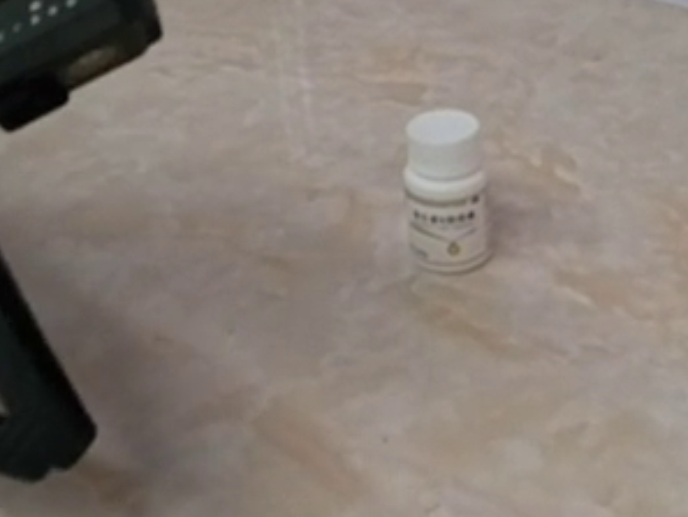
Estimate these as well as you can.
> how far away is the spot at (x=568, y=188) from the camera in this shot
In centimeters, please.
51.9
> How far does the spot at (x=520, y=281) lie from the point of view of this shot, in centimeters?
46.2
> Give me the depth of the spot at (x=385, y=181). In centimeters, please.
53.9
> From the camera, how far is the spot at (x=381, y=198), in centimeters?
52.8
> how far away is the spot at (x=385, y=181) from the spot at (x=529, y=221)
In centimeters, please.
7.5
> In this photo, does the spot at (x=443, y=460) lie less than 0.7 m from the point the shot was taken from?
Yep
